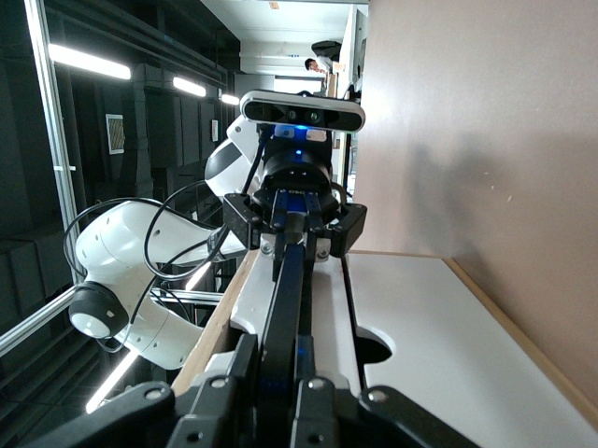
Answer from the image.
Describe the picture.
A sideways view from a robot's gripper shows another white robot arm with a black gripper and a camera, beside a white tabletop, with ceiling lights on the left and a person in the background.
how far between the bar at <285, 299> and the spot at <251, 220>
Roughly 91 millimetres.
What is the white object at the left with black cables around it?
A robot arm.
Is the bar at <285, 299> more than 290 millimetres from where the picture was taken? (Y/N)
N.
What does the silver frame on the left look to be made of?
It looks to be made of metal, probably aluminium.
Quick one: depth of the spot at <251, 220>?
Roughly 254 millimetres.
